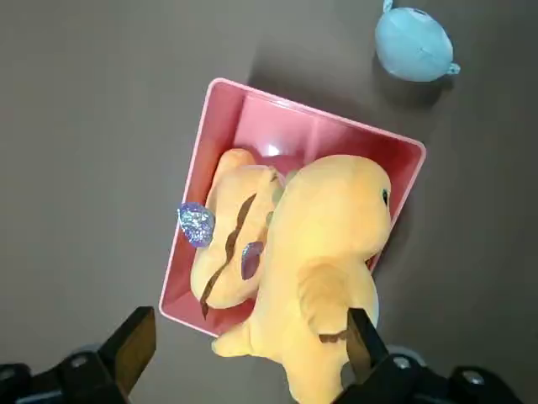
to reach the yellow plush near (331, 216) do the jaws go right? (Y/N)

Y

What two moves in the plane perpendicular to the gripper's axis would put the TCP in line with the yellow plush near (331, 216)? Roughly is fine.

right by 6 cm and up by 2 cm

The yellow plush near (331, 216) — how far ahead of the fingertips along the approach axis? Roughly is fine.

15 cm

